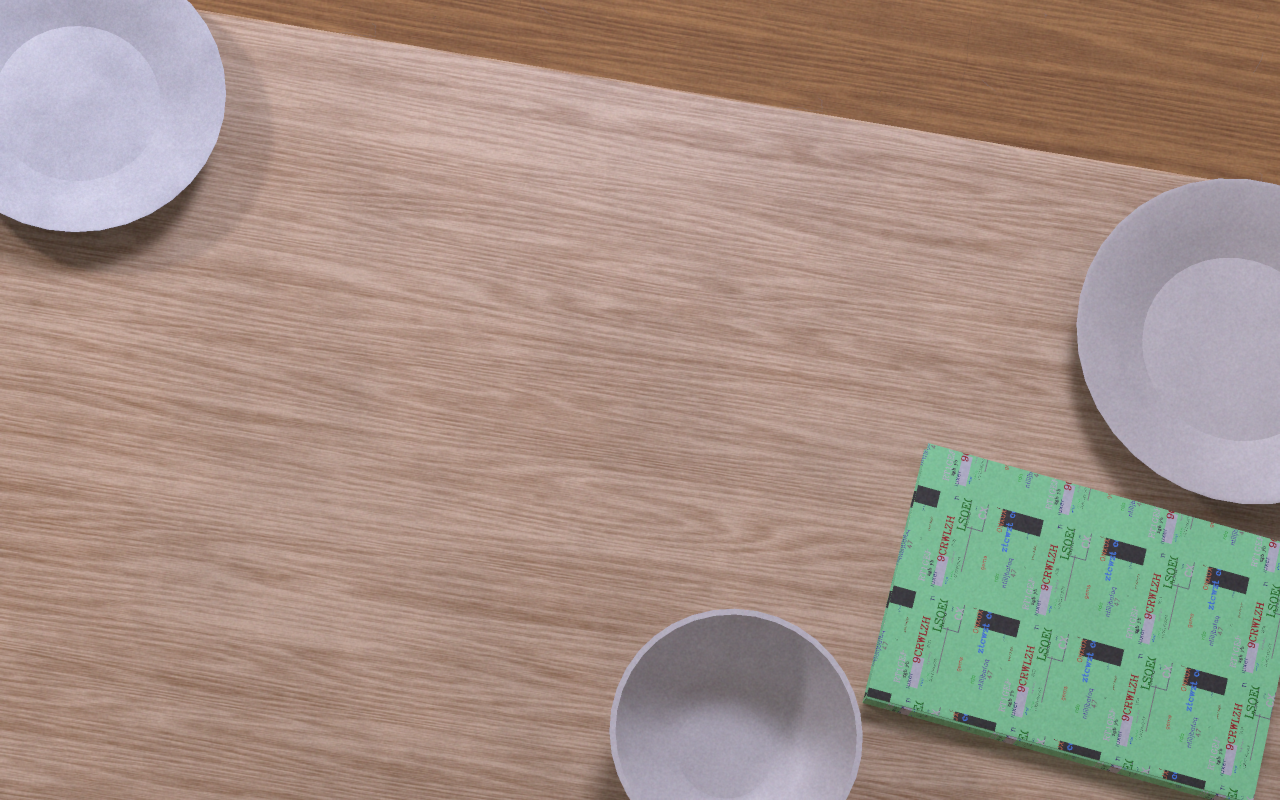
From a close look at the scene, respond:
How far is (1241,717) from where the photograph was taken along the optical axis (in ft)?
6.736

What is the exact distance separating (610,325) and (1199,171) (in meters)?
0.875

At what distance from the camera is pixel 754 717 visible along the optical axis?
2033 mm

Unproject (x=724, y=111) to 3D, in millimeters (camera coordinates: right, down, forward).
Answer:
(45, -155, 2132)

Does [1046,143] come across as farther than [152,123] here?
Yes

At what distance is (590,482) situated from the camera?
2.063 metres

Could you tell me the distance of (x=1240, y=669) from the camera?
2.061 metres

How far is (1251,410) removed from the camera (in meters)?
2.112

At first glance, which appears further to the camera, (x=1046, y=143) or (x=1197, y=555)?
(x=1046, y=143)

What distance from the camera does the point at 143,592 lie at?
2.020 metres

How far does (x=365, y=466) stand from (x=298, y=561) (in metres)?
0.061

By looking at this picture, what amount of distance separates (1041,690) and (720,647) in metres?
0.169

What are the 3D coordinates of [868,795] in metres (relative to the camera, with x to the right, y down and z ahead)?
(0.117, 0.203, 2.032)

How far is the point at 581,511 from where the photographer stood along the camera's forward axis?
2.058m

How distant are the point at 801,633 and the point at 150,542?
1.101 feet

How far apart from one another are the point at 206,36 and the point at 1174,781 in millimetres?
637

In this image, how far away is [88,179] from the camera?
81.74 inches

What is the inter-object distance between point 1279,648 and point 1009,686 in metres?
0.146

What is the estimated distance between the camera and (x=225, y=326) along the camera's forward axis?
6.777ft

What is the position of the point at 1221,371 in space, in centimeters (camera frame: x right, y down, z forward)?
(31.0, -1.5, 211.6)

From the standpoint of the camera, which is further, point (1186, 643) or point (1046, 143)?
point (1046, 143)
